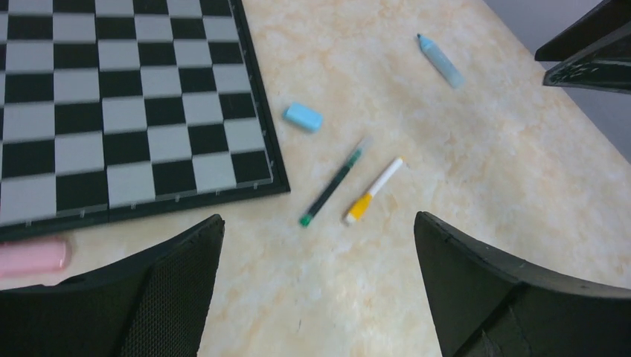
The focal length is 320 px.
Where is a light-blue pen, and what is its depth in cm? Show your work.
Pixel: (434, 55)
Edges: (417, 34), (460, 85)
Span in the image = √((460 − 417)² + (85 − 34)²) = 67 px
Physical span ≈ 10.1 cm
Distance from the camera = focal length × physical span / span in the image = 320 × 10.1 / 67 = 48.2 cm
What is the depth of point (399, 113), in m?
0.43
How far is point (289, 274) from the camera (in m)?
0.31
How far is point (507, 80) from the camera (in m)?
0.52
